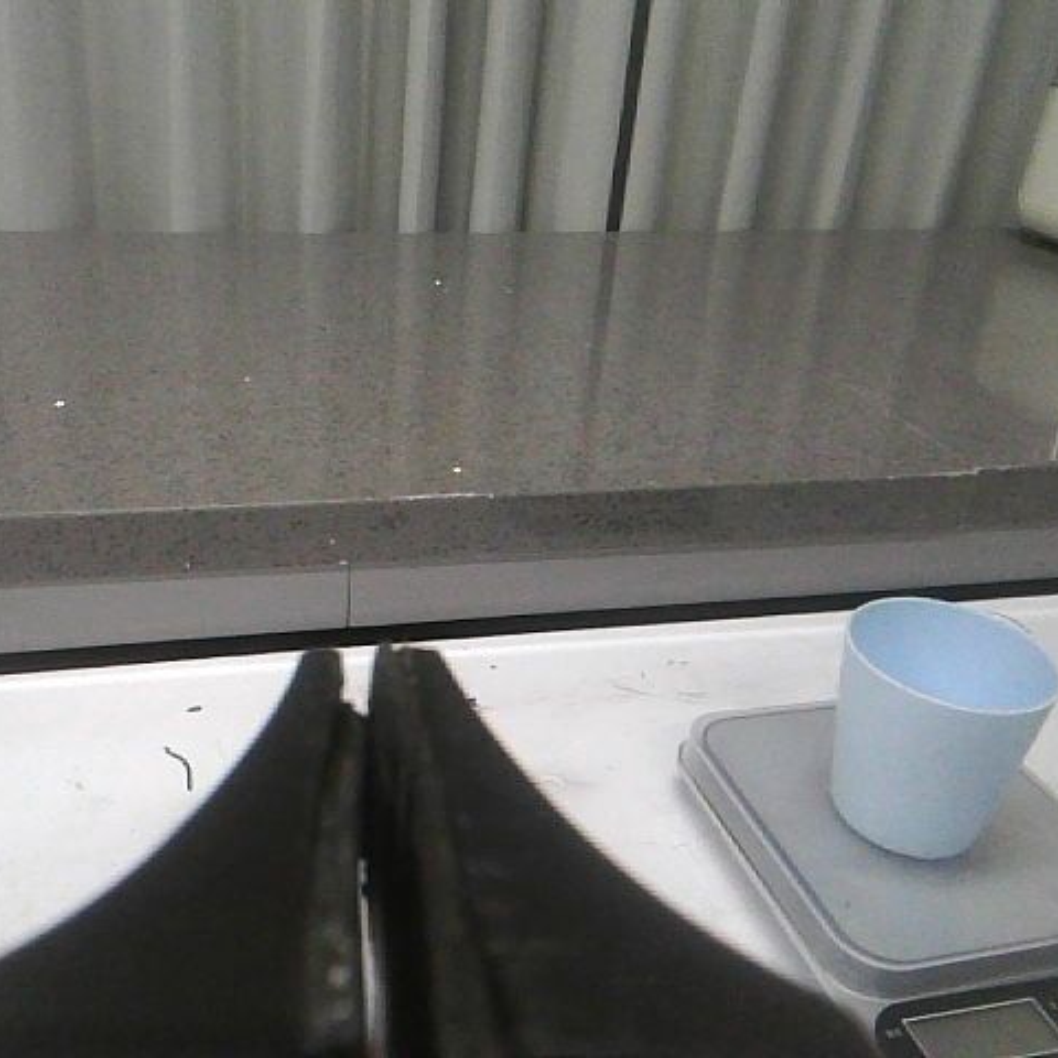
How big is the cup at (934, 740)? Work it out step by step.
Actual size ≈ 10.2 cm
Edge pixels: (910, 853), (965, 606)
Apparent size = √((965 − 910)² + (853 − 606)²) = 253 px
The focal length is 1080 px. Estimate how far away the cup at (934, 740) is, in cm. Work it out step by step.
Distance = focal length × actual size ÷ apparent size = 1080 × 10.2 ÷ 253 = 43.5 cm
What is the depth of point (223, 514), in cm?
56.7
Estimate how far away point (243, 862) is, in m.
0.074
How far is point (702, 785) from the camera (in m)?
0.485
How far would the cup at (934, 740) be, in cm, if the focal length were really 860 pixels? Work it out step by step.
Distance = focal length × actual size ÷ apparent size = 860 × 10.2 ÷ 253 = 34.7 cm
